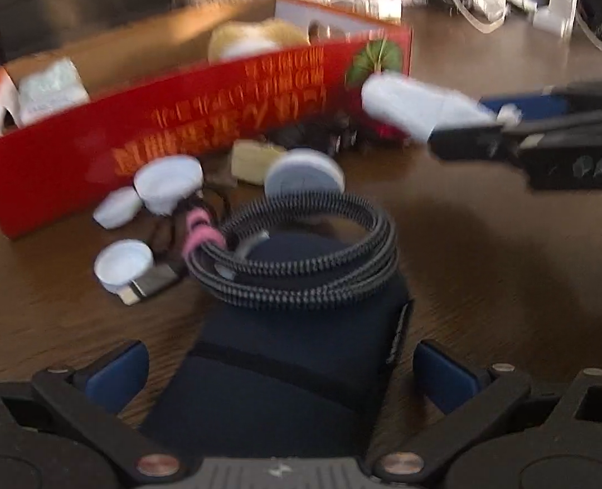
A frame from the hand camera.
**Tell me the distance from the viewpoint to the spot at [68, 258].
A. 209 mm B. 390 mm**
A

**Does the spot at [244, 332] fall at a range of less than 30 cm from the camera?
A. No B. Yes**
B

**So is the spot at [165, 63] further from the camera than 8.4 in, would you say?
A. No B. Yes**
B

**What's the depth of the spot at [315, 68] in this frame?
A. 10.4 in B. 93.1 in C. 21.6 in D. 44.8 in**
A

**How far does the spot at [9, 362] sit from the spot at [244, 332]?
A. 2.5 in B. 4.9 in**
B

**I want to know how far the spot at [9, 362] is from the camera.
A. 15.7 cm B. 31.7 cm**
A

